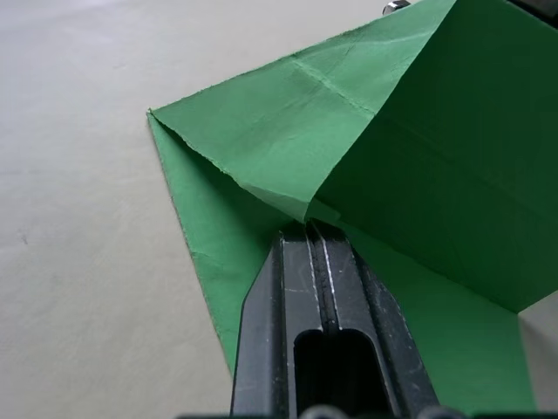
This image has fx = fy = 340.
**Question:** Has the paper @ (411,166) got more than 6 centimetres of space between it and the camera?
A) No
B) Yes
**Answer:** B

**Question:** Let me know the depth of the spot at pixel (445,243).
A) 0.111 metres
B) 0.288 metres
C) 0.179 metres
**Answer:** A

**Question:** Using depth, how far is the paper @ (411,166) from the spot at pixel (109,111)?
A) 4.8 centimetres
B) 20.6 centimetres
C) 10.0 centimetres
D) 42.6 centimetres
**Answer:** C

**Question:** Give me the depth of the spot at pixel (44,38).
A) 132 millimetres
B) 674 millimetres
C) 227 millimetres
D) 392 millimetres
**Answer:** A

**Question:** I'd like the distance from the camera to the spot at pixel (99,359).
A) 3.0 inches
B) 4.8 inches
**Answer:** A

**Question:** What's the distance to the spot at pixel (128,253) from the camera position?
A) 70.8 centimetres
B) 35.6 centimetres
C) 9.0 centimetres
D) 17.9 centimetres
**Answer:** C

